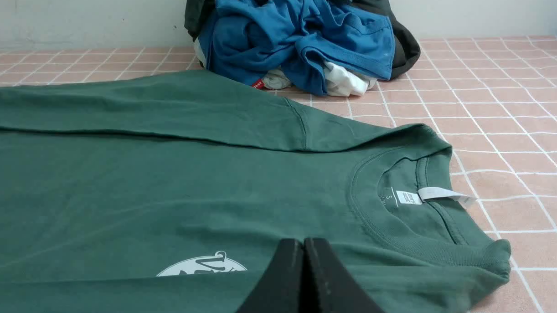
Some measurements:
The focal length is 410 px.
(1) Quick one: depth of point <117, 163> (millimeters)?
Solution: 434
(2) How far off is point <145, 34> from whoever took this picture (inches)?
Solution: 29.6
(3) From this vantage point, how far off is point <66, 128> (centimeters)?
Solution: 48.4
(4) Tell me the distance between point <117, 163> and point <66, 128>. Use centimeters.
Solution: 10.0
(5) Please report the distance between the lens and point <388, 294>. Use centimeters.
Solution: 29.2
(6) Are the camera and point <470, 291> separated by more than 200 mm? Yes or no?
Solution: yes
